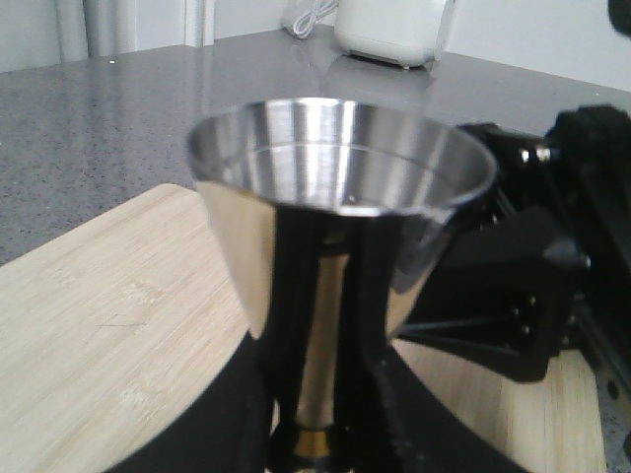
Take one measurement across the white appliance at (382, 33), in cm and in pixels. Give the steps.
Physical size ~ 20.4 cm
Edges: (335, 33), (446, 33)
Apparent size = 446 - 335 = 111 px
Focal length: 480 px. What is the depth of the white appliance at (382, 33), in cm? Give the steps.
Distance from the camera = focal length * physical size / apparent size = 480 * 20.4 / 111 = 88.2 cm
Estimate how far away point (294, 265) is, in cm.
6.4
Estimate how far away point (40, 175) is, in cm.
36.0
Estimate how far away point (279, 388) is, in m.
0.08
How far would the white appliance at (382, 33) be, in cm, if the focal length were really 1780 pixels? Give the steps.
Distance from the camera = focal length * physical size / apparent size = 1780 * 20.4 / 111 = 327.1 cm
